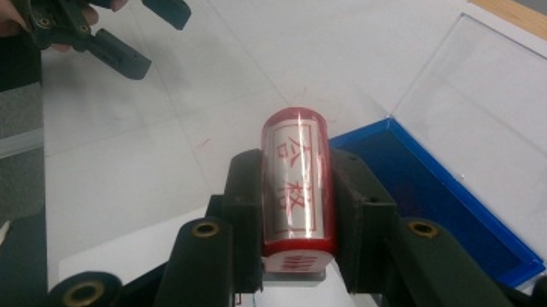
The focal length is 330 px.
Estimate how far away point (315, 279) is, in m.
0.09
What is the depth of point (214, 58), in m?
0.34
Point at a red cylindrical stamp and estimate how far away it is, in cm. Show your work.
Position in the image: (297, 182)
Edges: (297, 107), (299, 271)
Apparent size = √((299 − 297)² + (271 − 107)²) = 164 px
True size ≈ 4.5 cm
Distance from the camera = focal length × true size / apparent size = 330 × 4.5 / 164 = 9.1 cm
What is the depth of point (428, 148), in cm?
25.3
